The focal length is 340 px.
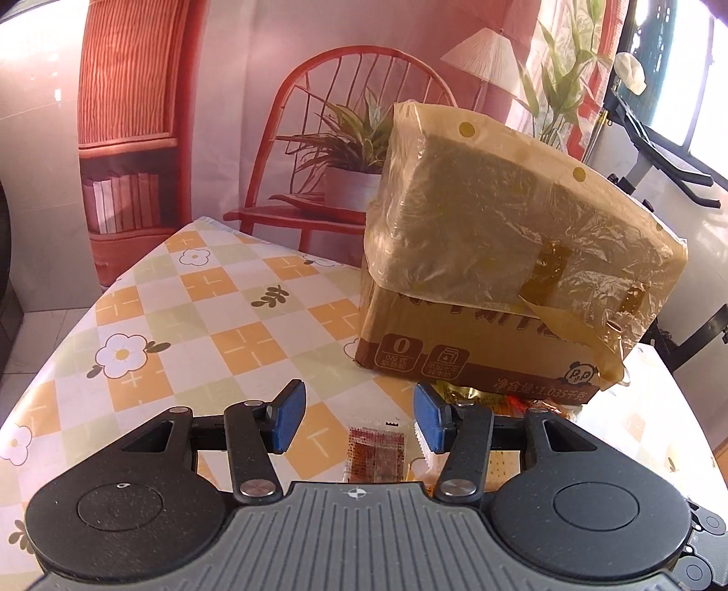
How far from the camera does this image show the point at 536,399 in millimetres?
325

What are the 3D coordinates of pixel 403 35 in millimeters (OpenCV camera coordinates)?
(82, -480, 455)

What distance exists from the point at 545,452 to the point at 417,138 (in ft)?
0.640

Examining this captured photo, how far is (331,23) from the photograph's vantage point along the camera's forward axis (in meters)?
0.408

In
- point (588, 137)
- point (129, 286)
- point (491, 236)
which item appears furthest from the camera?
point (588, 137)

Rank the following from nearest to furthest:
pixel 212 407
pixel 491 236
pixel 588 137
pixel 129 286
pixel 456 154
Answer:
pixel 456 154 < pixel 491 236 < pixel 212 407 < pixel 129 286 < pixel 588 137

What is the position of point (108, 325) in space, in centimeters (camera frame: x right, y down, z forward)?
(-25.2, 1.9, 27.7)

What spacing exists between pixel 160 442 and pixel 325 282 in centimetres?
34.6

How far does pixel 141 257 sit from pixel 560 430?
0.657 meters

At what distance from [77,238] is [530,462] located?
43.39 inches

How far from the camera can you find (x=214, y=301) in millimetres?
342

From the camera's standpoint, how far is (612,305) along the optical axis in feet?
0.799

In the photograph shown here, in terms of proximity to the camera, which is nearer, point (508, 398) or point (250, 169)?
point (508, 398)

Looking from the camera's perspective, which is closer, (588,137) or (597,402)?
(597,402)

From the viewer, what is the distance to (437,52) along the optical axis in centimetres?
49.4

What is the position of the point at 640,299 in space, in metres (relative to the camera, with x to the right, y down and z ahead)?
(0.266, -0.007, 0.237)

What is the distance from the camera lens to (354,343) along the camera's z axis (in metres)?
0.343

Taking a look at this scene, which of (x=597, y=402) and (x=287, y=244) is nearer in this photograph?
(x=597, y=402)

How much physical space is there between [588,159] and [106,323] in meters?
1.738

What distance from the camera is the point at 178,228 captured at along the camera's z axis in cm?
53.8

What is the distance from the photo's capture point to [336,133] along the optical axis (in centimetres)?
55.4

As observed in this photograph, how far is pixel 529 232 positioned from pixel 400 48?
0.481m

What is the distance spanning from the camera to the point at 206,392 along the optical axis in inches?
10.09
